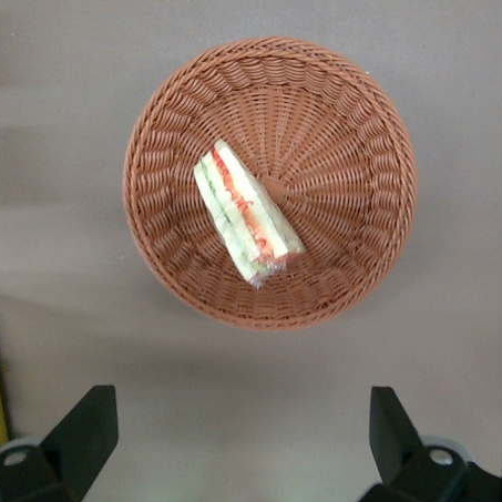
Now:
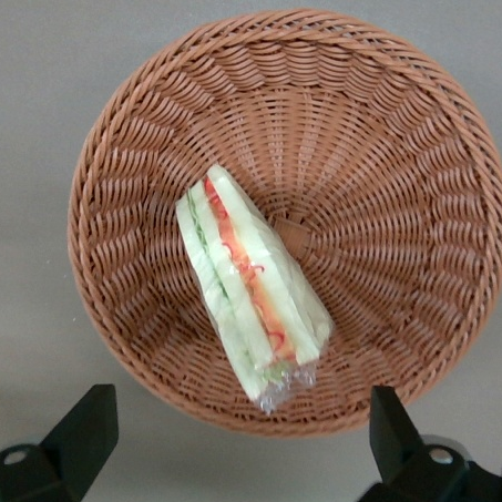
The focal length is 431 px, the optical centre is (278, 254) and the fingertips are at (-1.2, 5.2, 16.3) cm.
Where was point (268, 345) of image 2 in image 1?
[256, 247]
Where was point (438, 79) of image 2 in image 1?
[361, 77]
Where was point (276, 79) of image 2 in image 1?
[258, 80]
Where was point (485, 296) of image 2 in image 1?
[404, 223]
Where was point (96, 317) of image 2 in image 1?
[141, 246]
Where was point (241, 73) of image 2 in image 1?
[234, 78]
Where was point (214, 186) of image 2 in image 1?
[219, 154]
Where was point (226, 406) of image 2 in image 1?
[232, 309]
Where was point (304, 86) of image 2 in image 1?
[277, 85]
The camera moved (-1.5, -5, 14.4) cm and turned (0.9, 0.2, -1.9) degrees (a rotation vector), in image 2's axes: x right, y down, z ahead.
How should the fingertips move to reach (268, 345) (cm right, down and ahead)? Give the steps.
In image 1: (256, 247)
Lens distortion: small
Corrected for the turn = (256, 247) rotated by (-0.9, -0.2, 1.9) degrees = (255, 253)
Parallax in y = 253 - 345 = -92 px
Pixels from centre = 253 - 254 = -1 px
Depth = (focal length * move down - pixels from centre * move ahead) / parallax = (431 * (-5) - (-1) * 14.4) / (-92) = (-2155 - (-14.4)) / (-92) = -2140.6 / (-92) = 23.3 cm
Right of the camera = (x - centre x) * depth / focal length = (268 - 278) * 23.3 / 431 = -0.5 cm
Down from the camera = (y - centre y) * depth / focal length = (345 - 254) * 23.3 / 431 = 4.9 cm
Offset = (right, down, depth) - fingertips = (-0.5, 4.9, 23.3) - (-1.2, 5.2, 16.3) = (0.7, -0.3, 7.0) cm
Between the fingers? no
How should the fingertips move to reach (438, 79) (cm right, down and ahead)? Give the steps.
In image 1: (361, 77)
Lens distortion: small
Corrected for the turn = (361, 77) rotated by (-0.9, -0.2, 1.9) degrees = (365, 88)
Parallax in x = 365 - 438 = -73 px
Pixels from centre = 365 - 278 = 87 px
Depth = (focal length * move right - pixels from centre * move ahead) / parallax = (431 * (-1.5) - 87 * 14.4) / (-73) = (-646.5 - 1252.8) / (-73) = -1899.3 / (-73) = 26.0 cm
Right of the camera = (x - centre x) * depth / focal length = (438 - 278) * 26.0 / 431 = 9.7 cm
Down from the camera = (y - centre y) * depth / focal length = (79 - 254) * 26.0 / 431 = -10.6 cm
Offset = (right, down, depth) - fingertips = (9.7, -10.6, 26.0) - (-1.2, 5.2, 16.3) = (10.9, -15.8, 9.7) cm
Between the fingers? no
